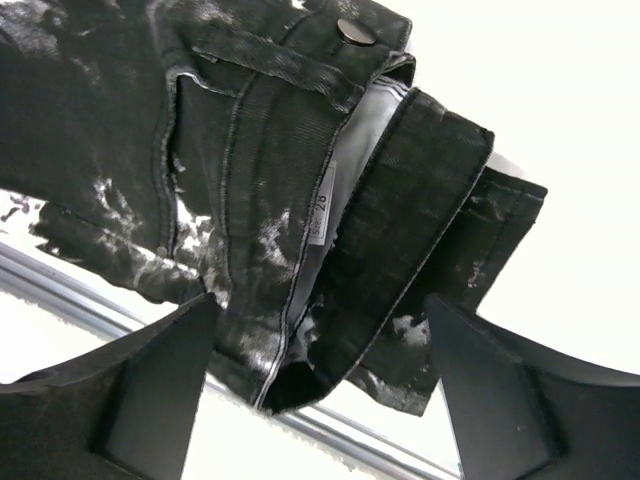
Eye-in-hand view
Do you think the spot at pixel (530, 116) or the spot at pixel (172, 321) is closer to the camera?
The spot at pixel (172, 321).
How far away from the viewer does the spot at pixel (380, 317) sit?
Approximately 17.4 centimetres.
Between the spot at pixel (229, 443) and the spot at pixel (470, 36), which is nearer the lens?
The spot at pixel (470, 36).
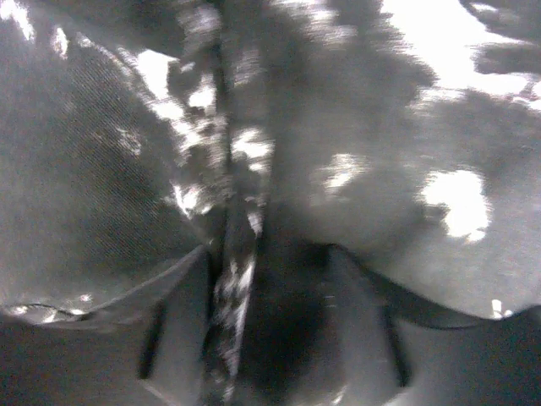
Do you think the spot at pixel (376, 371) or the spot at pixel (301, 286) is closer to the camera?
The spot at pixel (376, 371).
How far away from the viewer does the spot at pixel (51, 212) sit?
Approximately 11.0 centimetres.
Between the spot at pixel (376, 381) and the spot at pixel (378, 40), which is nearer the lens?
The spot at pixel (376, 381).
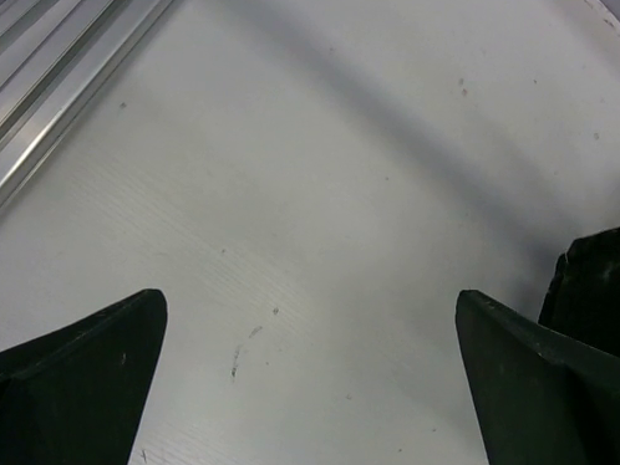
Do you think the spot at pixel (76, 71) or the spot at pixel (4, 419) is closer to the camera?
The spot at pixel (4, 419).
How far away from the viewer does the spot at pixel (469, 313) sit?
Approximately 13.4 centimetres.
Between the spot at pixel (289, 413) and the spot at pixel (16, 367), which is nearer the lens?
The spot at pixel (16, 367).
